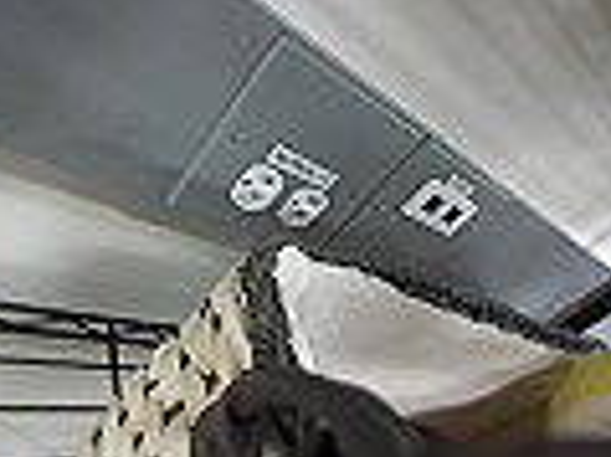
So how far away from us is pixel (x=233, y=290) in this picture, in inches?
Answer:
6.8 in from the camera.
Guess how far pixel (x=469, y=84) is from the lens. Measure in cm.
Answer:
36.1 cm or so.
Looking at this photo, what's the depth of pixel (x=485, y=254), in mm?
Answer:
Roughly 446 mm.
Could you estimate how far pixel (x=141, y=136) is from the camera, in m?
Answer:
Depth: 0.259 m.
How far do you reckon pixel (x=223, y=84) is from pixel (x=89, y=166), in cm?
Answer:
I get 9.0 cm.
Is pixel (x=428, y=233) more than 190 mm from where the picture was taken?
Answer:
Yes.
